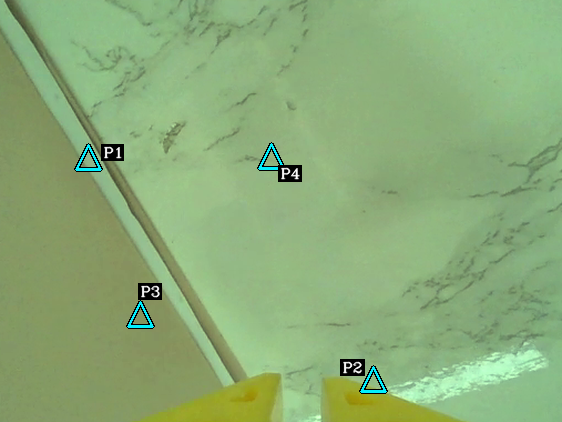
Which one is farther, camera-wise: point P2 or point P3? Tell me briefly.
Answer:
My answer is point P3.
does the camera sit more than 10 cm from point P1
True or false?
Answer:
True.
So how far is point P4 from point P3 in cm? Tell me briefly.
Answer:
Somewhere around 9.2 cm.
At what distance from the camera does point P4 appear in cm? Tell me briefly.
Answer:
That's 16.1 cm.
